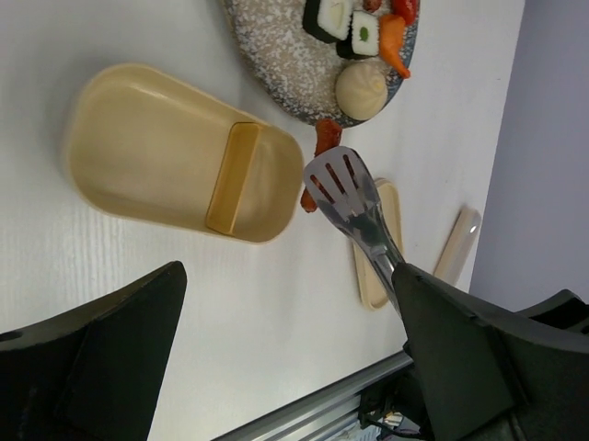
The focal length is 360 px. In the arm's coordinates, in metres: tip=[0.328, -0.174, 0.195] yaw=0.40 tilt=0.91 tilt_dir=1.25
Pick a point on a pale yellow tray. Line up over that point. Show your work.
Pale yellow tray: pixel (148, 137)
Going straight down, the gripper lands at: (144, 205)
Gap right in the picture ~ 0.008 m
Gap up in the picture ~ 0.052 m
Picture right, in the arm's axes = (cos(yaw), sin(yaw)) = (cos(0.40), sin(0.40)) = (0.921, 0.389)
Picture up, in the arm's axes = (-sin(yaw), cos(yaw)) = (-0.389, 0.921)
Move = gap right * picture right + gap up * picture up = 0.008 * (0.921, 0.389) + 0.052 * (-0.389, 0.921) = (-0.013, 0.051) m
New position = tip + move = (0.328, -0.174) + (-0.013, 0.051) = (0.315, -0.123) m
Distance to move = sqrt((-0.013)**2 + 0.051**2) = 0.053 m
Lined up already (within 0.02 m)? 0.053 >= 0.02, so no
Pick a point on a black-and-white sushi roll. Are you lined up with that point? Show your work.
Black-and-white sushi roll: pixel (326, 17)
Going straight down, the gripper lands at: (144, 205)
Gap right in the picture ~ 0.165 m
Gap up in the picture ~ 0.162 m
Picture right, in the arm's axes = (cos(yaw), sin(yaw)) = (cos(0.40), sin(0.40)) = (0.921, 0.389)
Picture up, in the arm's axes = (-sin(yaw), cos(yaw)) = (-0.389, 0.921)
Move = gap right * picture right + gap up * picture up = 0.165 * (0.921, 0.389) + 0.162 * (-0.389, 0.921) = (0.089, 0.213) m
New position = tip + move = (0.328, -0.174) + (0.089, 0.213) = (0.417, 0.039) m
Distance to move = sqrt(0.089**2 + 0.213**2) = 0.231 m
Lined up (within 0.02 m)? 0.231 >= 0.02, so no
